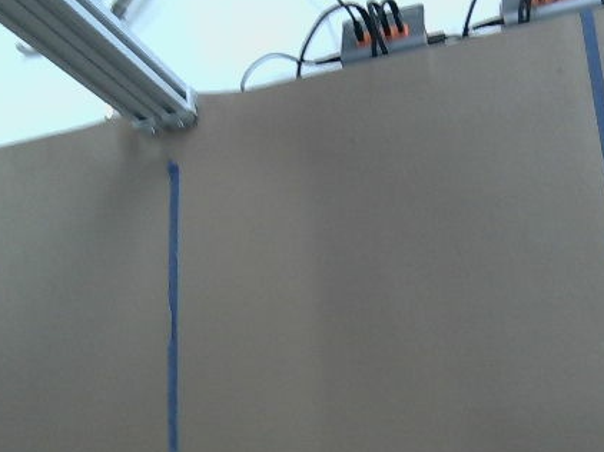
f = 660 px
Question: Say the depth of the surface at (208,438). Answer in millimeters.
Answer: approx. 574 mm

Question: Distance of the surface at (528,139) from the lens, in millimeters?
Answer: approx. 549 mm

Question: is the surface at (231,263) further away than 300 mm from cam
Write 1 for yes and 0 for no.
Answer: 1

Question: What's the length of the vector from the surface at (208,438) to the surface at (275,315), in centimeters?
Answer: approx. 12.1 cm

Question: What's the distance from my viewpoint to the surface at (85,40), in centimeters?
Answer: approx. 54.7 cm

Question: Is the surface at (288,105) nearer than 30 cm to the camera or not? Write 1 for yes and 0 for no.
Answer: 0

